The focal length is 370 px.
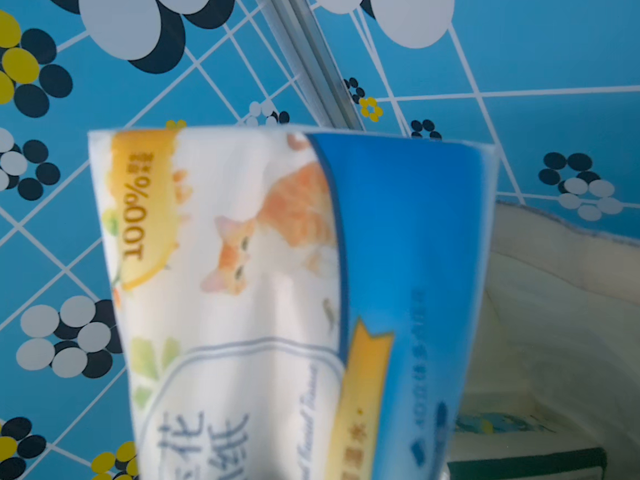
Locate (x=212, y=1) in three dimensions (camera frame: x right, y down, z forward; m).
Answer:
(-0.126, -0.254, 0.426)

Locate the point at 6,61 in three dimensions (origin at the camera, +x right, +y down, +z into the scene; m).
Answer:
(-0.287, -0.152, 0.310)

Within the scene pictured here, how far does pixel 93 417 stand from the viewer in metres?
0.43

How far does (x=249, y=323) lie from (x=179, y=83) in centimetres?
43.5

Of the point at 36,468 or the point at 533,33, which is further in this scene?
the point at 36,468

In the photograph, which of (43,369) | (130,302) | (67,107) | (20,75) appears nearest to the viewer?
(130,302)

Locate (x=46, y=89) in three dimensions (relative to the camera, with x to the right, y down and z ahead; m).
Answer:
(-0.268, -0.138, 0.336)

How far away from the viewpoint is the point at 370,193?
0.196ft

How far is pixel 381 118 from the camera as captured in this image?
0.53 m

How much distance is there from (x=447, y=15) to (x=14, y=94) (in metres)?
0.41

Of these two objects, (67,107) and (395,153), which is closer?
(395,153)

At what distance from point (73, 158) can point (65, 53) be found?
0.305 ft

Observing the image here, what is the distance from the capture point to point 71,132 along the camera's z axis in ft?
1.17

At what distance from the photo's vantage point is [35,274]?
358 mm

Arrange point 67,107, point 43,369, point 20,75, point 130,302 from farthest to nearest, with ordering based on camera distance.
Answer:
point 43,369 → point 67,107 → point 20,75 → point 130,302

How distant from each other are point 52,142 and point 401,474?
0.43 meters

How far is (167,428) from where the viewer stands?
52 mm

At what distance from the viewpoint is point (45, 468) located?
1.320ft

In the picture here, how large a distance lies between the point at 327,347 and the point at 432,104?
0.45 meters

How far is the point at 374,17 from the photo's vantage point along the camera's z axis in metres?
0.43

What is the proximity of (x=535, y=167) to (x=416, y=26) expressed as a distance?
0.621 feet

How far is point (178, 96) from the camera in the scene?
0.42 metres

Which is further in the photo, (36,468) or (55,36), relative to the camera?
(36,468)
